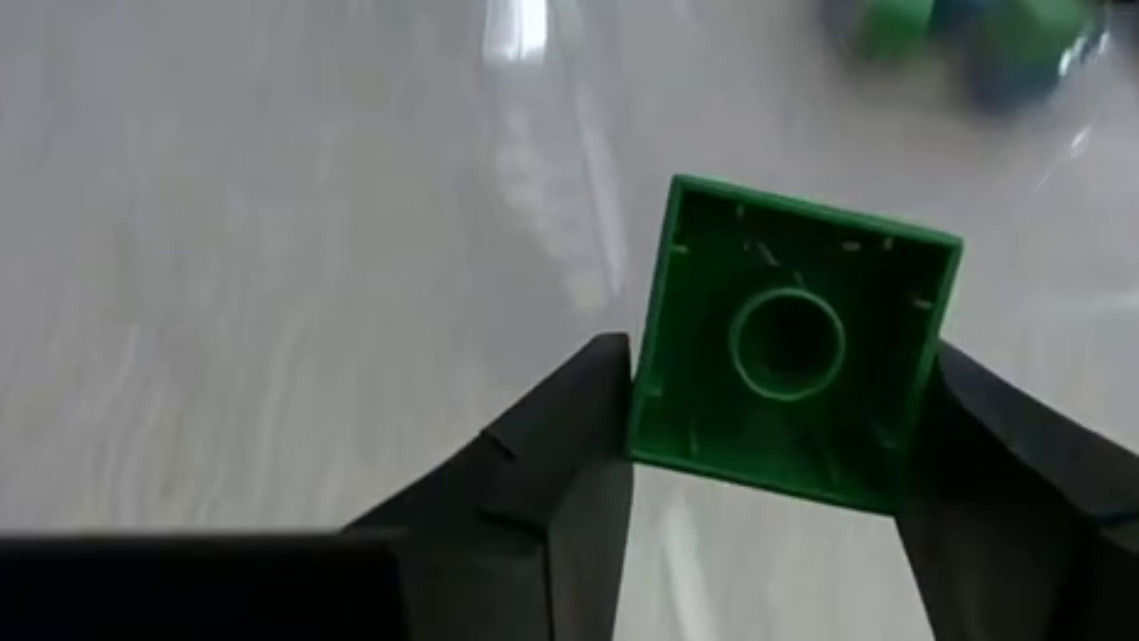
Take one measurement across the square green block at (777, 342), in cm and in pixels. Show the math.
Actual size ≈ 3.2 cm
Edge pixels: (650, 314), (928, 377)
Apparent size = √((928 − 650)² + (377 − 314)²) = 285 px
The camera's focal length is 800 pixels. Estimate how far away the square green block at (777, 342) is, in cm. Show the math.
Distance = focal length × actual size / apparent size = 800 × 3.2 / 285 = 9.0 cm
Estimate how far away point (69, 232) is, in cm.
25.5
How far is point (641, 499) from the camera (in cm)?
25.0
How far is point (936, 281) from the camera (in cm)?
9.1
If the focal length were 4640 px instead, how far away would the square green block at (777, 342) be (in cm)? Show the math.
Distance = focal length × actual size / apparent size = 4640 × 3.2 / 285 = 52.1 cm
